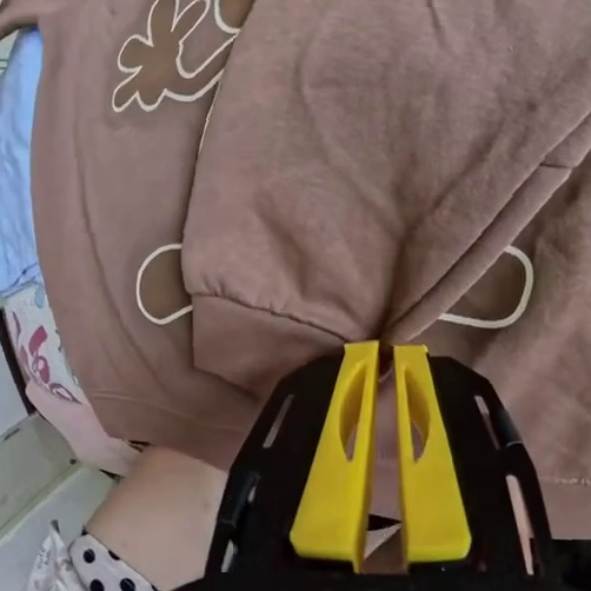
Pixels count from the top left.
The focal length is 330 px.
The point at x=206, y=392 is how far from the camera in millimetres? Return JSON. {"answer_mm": 334}
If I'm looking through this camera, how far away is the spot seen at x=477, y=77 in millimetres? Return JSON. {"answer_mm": 162}
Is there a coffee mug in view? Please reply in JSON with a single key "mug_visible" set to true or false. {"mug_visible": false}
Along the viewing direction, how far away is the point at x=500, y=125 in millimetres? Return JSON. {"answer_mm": 159}
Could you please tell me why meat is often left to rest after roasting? Resting lets the juices settle back through the meat, so less is lost when it is sliced.
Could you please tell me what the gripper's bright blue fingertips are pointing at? The gripper's fingertips are actually yellow, and they are pointing at the sleeve cuff of a garment.
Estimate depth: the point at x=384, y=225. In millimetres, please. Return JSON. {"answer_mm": 217}
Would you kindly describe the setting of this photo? It is a close view of a brown sweatshirt laid out flat, with other pieces of fabric beside it on the left.
